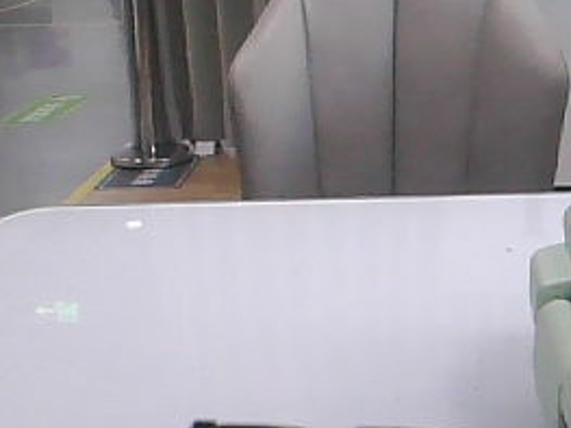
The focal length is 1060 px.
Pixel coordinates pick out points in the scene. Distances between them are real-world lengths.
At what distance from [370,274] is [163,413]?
0.762 feet

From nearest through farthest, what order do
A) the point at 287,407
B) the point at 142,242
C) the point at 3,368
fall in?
the point at 287,407
the point at 3,368
the point at 142,242

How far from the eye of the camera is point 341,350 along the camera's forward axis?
25.40 inches

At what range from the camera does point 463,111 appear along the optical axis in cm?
160.8

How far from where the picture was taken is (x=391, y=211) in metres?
0.909

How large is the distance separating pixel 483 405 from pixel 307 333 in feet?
0.477

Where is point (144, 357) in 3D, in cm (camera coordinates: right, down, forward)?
(-8.6, 8.8, 65.4)

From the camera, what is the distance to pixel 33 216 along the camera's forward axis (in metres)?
0.959

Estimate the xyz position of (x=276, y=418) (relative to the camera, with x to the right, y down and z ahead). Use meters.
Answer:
(-0.005, 0.109, 0.566)

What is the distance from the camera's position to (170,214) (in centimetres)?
94.0

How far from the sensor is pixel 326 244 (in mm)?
838

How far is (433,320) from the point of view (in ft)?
2.227

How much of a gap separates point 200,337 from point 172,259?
0.159 metres

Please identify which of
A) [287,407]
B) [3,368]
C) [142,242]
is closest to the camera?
[287,407]

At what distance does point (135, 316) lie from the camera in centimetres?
72.0

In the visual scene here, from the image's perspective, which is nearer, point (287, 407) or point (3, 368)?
point (287, 407)

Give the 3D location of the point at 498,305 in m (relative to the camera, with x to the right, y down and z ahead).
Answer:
(0.141, 0.060, 0.696)

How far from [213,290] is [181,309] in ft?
0.128

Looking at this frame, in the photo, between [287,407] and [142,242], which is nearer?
[287,407]

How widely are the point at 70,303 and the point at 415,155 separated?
0.985 m

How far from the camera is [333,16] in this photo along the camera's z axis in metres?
1.612

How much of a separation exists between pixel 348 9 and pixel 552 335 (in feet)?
3.958

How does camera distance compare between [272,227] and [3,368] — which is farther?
[272,227]
